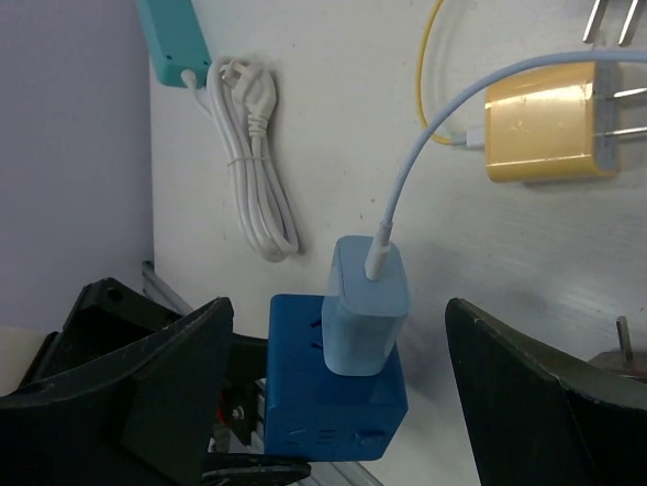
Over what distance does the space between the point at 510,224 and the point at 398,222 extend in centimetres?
7.2

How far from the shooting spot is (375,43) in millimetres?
260

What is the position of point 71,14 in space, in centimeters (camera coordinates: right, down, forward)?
(-33.1, -30.0, 58.8)

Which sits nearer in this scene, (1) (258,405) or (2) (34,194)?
(1) (258,405)

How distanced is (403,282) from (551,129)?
7.7 cm

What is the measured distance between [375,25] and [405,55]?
0.033m

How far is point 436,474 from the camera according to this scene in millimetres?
243

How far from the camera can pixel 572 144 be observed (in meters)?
0.147

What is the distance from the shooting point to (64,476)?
0.208 ft

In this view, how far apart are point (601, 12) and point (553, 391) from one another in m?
0.158

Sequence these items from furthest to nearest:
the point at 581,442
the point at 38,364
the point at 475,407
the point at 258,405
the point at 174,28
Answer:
the point at 174,28
the point at 258,405
the point at 38,364
the point at 475,407
the point at 581,442

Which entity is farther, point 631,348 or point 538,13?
point 538,13

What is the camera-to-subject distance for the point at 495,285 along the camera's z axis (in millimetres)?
205

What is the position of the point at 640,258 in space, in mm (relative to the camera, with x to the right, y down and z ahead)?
(118, 6, 154)

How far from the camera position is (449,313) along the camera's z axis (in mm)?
140

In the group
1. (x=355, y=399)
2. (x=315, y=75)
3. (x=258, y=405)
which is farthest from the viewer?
(x=258, y=405)

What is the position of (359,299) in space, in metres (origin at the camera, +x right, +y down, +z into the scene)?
(0.013, 0.021, 0.157)

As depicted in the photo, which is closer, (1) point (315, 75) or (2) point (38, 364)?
(2) point (38, 364)

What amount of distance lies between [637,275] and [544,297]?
0.125ft

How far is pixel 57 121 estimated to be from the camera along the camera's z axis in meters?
0.603

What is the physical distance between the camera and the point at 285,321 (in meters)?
0.198

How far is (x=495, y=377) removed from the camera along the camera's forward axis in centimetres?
9.6

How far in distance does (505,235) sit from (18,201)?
2.095 ft
